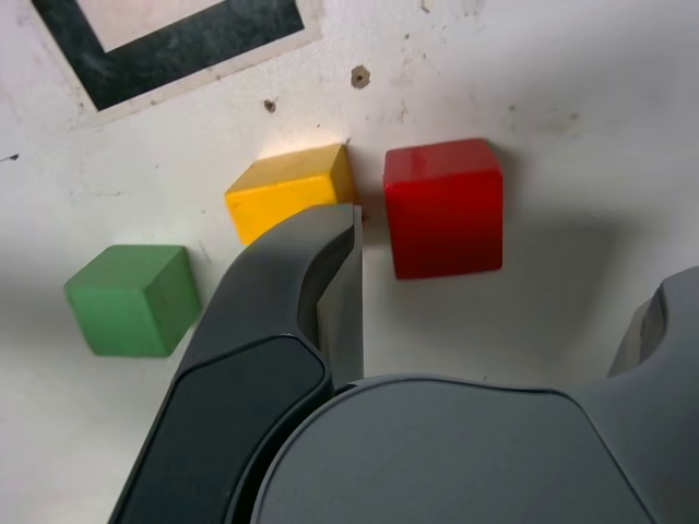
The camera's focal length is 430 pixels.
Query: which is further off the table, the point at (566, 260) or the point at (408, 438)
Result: the point at (408, 438)
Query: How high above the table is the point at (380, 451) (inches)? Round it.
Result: about 6 inches
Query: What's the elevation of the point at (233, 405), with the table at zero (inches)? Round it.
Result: about 5 inches
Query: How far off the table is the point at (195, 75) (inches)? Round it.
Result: about 0 inches
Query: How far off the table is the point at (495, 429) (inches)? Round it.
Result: about 6 inches
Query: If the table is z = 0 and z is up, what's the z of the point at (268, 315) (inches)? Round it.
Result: about 5 inches
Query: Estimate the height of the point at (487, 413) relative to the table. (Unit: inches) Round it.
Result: about 6 inches
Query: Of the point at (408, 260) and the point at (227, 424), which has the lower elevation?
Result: the point at (408, 260)
